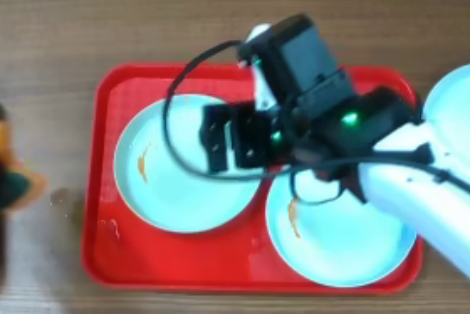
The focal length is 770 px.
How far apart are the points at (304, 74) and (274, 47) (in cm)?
3.5
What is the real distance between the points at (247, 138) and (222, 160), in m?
0.04
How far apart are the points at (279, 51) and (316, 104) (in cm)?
5.2
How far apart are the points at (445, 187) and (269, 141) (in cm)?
23.9
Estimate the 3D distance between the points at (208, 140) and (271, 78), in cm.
12.0
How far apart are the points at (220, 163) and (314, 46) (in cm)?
18.0
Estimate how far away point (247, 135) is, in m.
0.73
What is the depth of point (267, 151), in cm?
73.7
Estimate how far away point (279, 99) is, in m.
0.65
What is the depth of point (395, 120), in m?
0.57
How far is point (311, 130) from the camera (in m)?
0.62
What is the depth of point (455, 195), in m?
0.52
